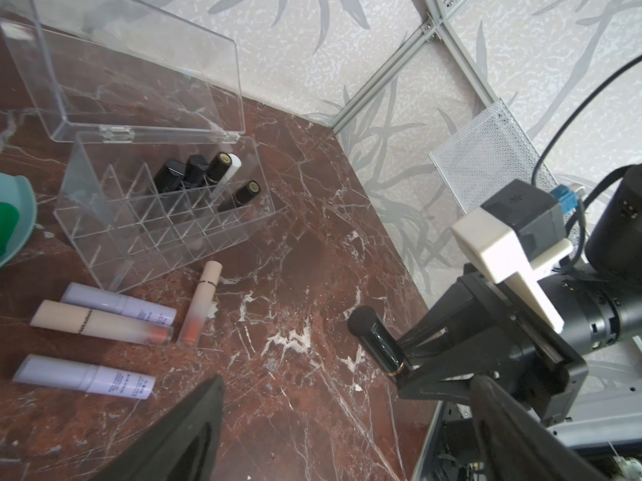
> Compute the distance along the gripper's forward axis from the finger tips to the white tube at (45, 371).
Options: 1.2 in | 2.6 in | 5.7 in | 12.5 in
2.6 in
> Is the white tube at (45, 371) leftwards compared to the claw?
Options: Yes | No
Yes
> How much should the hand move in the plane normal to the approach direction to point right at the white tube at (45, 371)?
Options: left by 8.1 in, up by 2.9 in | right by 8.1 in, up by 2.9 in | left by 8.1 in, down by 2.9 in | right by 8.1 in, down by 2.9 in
left by 8.1 in, down by 2.9 in
